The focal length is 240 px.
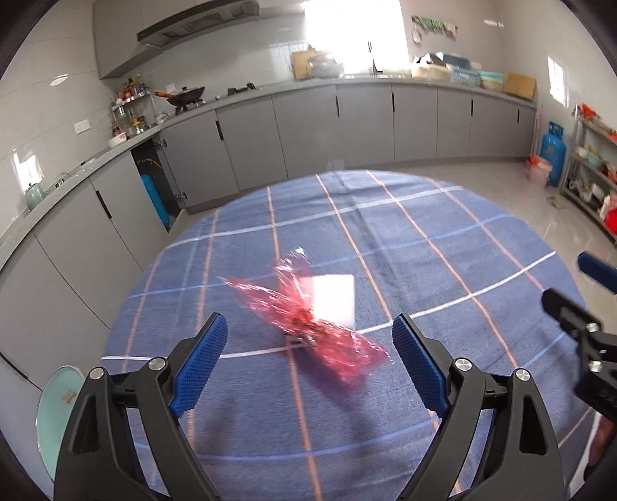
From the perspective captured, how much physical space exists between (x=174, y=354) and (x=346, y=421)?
0.127 m

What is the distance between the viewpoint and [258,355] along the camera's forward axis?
18.8cm

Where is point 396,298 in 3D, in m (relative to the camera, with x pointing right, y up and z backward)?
(0.083, -0.042, -0.212)

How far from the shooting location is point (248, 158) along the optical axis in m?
1.562

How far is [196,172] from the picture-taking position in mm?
1537

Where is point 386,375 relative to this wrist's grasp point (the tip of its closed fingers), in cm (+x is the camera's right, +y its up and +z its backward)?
(5.9, -5.9, -2.7)

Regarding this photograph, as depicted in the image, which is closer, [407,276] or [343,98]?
[407,276]

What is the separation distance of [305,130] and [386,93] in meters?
0.663

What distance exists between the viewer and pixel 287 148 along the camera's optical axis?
1558 mm

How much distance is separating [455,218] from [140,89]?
2394mm

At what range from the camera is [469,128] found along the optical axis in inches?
61.78

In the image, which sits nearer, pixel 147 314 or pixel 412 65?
pixel 147 314

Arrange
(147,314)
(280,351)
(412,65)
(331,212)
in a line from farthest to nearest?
1. (412,65)
2. (331,212)
3. (147,314)
4. (280,351)

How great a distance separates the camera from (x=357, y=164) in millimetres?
1717

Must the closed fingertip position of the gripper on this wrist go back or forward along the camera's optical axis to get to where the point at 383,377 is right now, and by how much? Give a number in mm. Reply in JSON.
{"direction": "forward", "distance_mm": 27}

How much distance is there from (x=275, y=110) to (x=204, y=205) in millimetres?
899

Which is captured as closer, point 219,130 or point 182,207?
point 219,130

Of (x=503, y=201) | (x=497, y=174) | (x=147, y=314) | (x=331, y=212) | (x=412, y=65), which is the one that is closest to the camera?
(x=147, y=314)

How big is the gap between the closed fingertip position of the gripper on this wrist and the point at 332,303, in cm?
5.9

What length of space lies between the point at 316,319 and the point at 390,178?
30.5 cm

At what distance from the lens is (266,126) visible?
1.432 metres

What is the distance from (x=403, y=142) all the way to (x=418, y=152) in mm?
182

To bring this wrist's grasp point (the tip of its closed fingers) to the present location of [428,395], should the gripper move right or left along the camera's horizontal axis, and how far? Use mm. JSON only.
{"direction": "right", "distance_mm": 43}

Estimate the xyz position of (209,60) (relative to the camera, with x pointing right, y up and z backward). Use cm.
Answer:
(-84.8, 164.3, -139.8)

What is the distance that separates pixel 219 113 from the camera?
1.305 meters

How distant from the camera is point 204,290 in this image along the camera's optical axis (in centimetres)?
25.1

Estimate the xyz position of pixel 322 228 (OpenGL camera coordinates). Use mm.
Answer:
(18, 32, -308)
